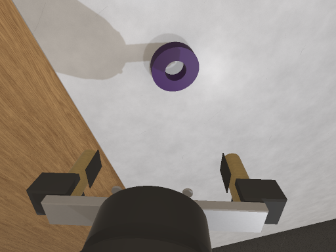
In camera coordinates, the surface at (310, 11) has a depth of twenty-eight centimetres.
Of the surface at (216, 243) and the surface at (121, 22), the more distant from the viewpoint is the surface at (216, 243).
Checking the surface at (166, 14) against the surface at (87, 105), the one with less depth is the surface at (166, 14).
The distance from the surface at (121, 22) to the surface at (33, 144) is one hundred thirty-five centimetres.
